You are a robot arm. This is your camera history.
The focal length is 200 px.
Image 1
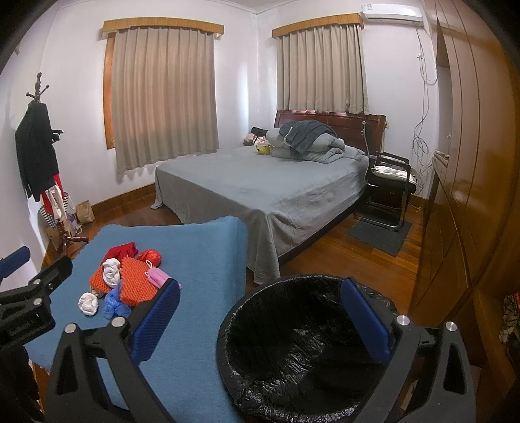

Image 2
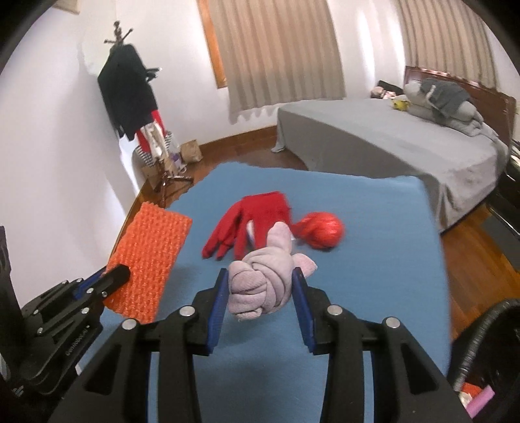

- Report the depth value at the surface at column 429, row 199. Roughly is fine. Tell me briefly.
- Depth: 13 inches.
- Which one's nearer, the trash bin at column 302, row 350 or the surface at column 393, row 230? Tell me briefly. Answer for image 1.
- That's the trash bin at column 302, row 350.
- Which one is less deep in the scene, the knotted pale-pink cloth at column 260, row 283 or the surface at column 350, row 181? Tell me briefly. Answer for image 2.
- The knotted pale-pink cloth at column 260, row 283 is nearer the lens.
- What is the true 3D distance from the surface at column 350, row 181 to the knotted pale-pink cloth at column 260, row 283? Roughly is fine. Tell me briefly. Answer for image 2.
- Best guess: 15 inches.
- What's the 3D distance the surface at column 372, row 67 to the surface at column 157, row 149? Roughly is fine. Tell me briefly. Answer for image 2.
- 125 inches
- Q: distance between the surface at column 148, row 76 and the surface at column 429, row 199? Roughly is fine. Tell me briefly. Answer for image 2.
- I'd say 71 inches.
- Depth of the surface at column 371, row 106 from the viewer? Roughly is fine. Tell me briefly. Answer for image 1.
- The depth is 77 inches.
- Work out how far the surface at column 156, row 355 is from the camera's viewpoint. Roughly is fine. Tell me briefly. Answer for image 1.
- Approximately 10 inches.
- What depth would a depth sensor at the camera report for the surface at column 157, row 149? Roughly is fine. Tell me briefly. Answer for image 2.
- The camera is 55 inches from the surface at column 157, row 149.
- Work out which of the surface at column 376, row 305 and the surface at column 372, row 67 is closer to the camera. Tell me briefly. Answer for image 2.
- The surface at column 376, row 305.
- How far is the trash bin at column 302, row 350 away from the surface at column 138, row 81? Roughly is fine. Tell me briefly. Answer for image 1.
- It's about 116 inches.
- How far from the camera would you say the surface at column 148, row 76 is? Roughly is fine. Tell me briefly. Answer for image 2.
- I'd say 41 inches.
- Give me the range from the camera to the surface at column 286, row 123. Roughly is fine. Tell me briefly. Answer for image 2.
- Around 68 inches.
